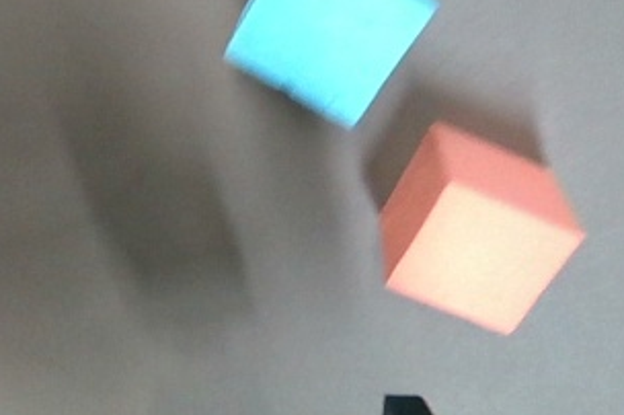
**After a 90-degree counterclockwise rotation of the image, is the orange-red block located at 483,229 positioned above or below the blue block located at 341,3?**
above

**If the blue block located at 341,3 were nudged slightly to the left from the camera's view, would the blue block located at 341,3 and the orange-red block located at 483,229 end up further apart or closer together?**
further apart

